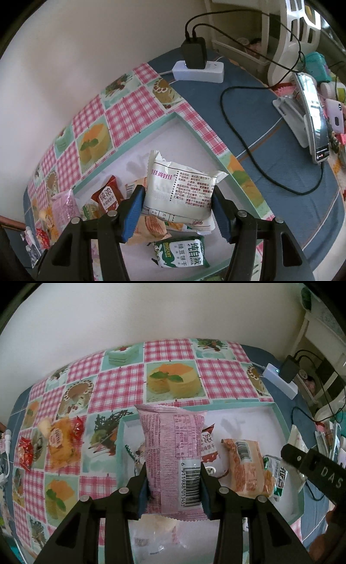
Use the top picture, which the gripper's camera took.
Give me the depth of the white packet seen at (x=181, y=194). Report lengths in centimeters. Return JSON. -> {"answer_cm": 10.2}
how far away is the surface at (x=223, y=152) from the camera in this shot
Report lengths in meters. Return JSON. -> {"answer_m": 0.198}
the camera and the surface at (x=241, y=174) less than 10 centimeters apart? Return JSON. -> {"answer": false}
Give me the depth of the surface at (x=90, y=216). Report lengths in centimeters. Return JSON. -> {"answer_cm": 18.9}
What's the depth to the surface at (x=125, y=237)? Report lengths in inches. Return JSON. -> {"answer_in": 2.4}
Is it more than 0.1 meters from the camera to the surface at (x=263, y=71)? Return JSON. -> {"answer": true}
